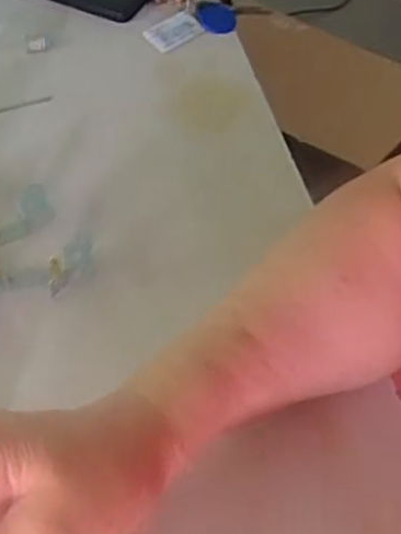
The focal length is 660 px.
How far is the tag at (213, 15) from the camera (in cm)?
58.8
